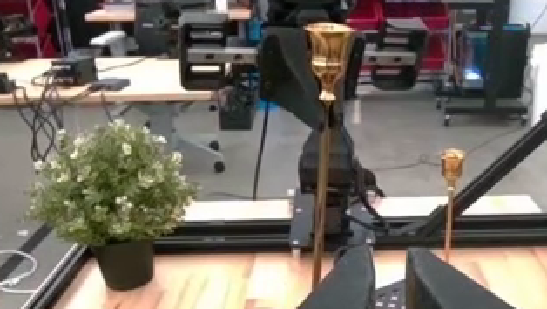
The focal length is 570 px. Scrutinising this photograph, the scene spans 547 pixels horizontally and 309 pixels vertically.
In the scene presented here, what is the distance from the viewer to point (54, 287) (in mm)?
772

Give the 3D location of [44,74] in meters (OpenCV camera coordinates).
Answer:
(-0.898, -0.315, 2.376)

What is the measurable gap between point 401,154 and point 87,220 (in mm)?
3106

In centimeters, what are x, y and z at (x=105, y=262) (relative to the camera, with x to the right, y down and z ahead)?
(-21.3, 14.0, 75.0)

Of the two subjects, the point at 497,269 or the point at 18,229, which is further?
the point at 18,229

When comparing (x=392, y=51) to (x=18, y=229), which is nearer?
(x=392, y=51)

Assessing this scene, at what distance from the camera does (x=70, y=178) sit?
695 mm

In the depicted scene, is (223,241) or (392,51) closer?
(392,51)

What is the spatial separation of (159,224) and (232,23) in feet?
1.24

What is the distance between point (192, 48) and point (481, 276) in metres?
0.54

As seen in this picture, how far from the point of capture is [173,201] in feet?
2.41

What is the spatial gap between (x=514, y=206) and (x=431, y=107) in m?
3.83

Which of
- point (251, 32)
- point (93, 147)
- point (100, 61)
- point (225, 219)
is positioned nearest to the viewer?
point (251, 32)

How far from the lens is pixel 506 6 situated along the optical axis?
423.4cm

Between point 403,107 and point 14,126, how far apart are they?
3050 millimetres

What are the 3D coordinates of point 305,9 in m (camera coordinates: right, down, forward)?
(0.025, -0.103, 0.410)

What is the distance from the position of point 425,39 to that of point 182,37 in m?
0.18

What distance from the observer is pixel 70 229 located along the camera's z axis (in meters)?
0.69

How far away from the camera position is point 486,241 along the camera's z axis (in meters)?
0.82

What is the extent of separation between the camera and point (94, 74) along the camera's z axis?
2.44 meters

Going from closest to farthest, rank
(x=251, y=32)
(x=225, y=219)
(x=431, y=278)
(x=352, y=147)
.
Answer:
(x=431, y=278) < (x=251, y=32) < (x=352, y=147) < (x=225, y=219)

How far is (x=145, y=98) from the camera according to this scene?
2287 mm

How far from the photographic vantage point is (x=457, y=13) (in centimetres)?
446.9
